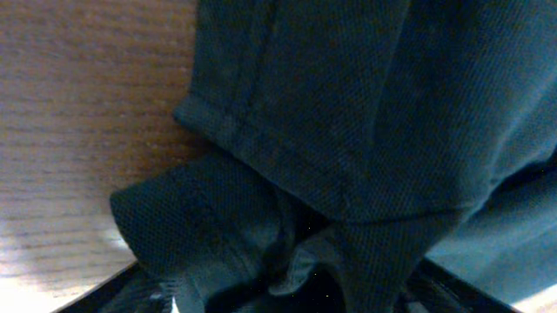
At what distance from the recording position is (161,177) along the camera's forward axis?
73 mm

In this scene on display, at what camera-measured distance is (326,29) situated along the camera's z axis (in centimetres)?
6.2

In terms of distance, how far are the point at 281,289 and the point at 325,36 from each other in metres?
0.07

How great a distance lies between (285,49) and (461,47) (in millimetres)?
39

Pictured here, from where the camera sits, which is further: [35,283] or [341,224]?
[35,283]

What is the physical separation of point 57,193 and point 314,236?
0.234 ft

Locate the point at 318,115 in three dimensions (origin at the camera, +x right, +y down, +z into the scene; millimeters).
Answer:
(9, -9, 64)

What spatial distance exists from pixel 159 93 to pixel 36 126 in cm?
3.1

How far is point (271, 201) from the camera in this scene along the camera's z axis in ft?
0.24

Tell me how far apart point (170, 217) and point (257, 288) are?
4.0 centimetres

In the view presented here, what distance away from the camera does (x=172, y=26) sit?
72mm

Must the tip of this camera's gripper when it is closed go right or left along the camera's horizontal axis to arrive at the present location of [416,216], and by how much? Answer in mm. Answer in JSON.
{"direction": "right", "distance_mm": 31}

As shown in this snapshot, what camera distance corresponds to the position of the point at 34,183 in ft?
0.24

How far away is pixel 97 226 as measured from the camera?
3.32 inches

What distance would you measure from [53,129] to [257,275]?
67mm

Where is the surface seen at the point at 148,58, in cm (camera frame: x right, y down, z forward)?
(-3.4, -2.5, 7.3)

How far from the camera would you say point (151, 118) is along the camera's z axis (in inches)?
3.08

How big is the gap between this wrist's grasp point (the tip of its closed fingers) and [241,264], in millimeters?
22

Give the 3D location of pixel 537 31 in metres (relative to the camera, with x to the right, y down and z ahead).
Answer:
(0.057, -0.028, 0.062)

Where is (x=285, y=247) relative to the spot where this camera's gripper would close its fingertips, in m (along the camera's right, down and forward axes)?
(0.002, -0.008, -0.016)

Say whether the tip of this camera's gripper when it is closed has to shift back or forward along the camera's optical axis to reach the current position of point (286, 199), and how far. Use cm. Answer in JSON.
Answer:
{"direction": "back", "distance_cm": 2.4}

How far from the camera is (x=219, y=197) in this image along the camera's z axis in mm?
71

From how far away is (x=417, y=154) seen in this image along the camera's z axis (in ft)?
0.21
